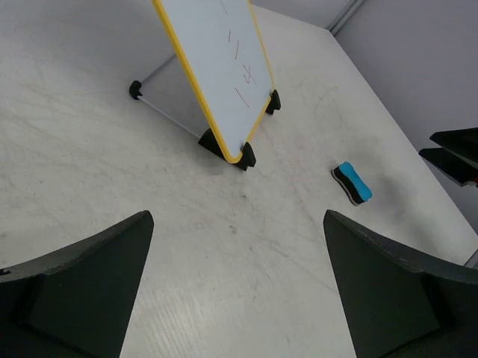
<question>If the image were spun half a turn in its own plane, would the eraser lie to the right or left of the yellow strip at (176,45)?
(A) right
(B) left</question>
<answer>(B) left</answer>
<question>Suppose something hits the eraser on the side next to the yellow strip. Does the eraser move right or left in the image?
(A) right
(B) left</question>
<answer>(A) right</answer>
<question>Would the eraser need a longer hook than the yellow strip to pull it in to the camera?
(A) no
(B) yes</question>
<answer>(B) yes</answer>
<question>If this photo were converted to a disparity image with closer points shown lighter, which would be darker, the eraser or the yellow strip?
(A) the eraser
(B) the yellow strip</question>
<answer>(A) the eraser</answer>
